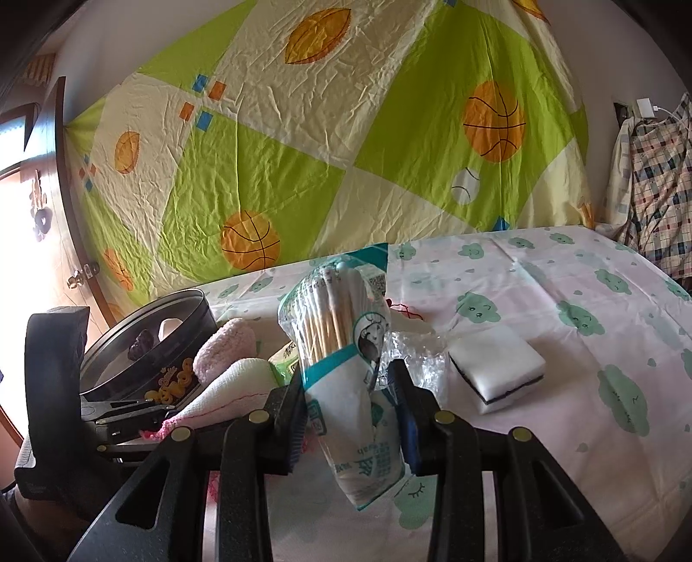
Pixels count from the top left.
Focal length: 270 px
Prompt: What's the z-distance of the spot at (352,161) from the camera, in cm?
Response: Around 44 cm.

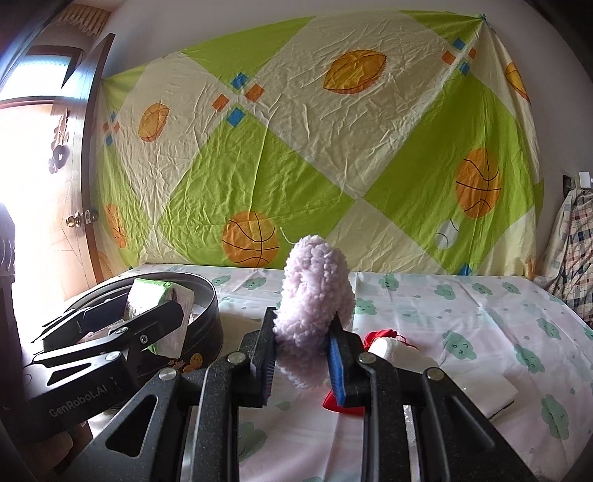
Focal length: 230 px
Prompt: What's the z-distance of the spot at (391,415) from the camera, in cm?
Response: Around 5 cm.

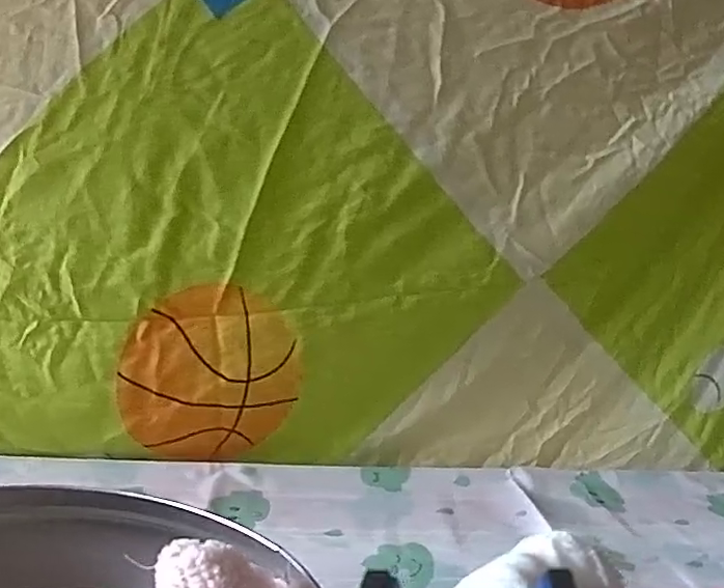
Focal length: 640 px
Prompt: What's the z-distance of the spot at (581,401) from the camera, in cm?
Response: Around 53 cm.

